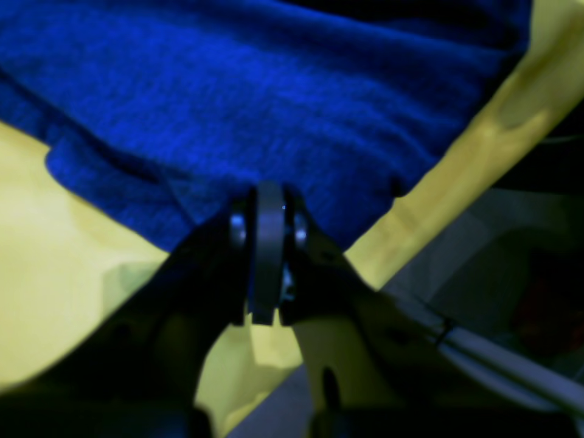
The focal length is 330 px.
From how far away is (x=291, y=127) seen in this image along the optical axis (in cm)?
16.1

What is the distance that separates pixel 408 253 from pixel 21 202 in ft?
0.69

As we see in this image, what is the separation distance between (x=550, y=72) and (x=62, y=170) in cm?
30.0

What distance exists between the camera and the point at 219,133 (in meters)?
0.15

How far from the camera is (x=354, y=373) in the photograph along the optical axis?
6.8 centimetres

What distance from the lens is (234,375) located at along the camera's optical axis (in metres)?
0.18

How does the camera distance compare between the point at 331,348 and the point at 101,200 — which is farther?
the point at 101,200

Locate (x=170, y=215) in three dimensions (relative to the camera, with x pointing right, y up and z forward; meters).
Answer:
(-0.059, 0.002, 0.155)

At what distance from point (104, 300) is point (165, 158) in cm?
7.6

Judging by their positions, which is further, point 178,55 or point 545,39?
point 545,39

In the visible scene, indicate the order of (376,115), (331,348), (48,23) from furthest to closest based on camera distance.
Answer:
(376,115) → (48,23) → (331,348)

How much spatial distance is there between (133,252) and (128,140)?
53 millimetres

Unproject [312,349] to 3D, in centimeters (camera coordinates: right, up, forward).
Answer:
(0.5, -3.6, 9.0)

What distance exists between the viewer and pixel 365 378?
0.06 m

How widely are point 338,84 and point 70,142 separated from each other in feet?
0.42

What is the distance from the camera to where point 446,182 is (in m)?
0.22

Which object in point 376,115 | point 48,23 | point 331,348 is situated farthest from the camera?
point 376,115

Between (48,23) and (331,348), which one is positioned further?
(48,23)

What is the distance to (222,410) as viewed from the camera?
183mm

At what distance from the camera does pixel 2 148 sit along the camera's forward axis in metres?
0.13

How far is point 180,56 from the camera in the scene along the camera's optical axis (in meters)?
0.14

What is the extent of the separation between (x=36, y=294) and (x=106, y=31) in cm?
12.0

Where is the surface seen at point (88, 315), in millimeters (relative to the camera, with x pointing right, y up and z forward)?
(-98, -46, 150)
